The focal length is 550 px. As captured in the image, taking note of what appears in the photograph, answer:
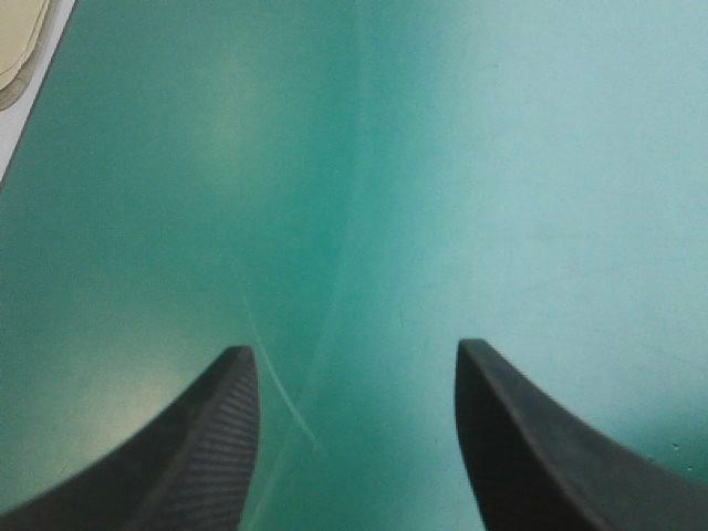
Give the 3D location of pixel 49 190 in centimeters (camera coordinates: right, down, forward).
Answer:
(-17.2, -2.7, 31.6)

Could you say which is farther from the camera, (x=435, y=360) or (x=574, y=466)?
(x=435, y=360)

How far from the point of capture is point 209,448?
0.282 ft

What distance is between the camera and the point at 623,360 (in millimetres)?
267

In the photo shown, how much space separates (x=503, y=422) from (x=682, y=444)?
22.0 centimetres

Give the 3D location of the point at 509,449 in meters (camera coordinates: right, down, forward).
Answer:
(0.024, 0.032, 0.085)

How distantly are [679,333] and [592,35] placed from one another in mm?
174

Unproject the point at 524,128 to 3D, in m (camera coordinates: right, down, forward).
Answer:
(0.098, -0.061, 0.308)

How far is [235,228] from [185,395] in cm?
21.2

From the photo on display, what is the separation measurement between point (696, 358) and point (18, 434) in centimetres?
33.4

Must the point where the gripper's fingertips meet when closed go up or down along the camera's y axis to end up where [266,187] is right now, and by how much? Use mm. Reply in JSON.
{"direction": "up", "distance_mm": 60}

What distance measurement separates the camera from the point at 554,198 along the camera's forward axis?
0.294 meters

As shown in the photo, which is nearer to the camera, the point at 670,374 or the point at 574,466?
the point at 574,466

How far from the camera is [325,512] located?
25.5 cm

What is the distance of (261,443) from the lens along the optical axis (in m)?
0.267

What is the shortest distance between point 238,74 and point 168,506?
29.8cm

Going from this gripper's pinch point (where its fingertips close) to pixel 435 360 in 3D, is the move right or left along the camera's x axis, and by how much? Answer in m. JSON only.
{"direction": "right", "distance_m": 0.041}

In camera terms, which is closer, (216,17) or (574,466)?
(574,466)

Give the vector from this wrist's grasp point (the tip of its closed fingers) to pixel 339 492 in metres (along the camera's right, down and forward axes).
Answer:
(-0.007, 0.088, 0.137)

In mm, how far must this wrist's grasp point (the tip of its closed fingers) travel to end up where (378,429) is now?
157

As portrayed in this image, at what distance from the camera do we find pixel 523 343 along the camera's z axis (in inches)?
10.72

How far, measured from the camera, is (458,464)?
25.8 cm

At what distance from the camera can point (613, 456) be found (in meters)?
0.073

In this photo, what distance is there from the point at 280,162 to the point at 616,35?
20.9 cm

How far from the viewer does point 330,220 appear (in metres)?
0.299
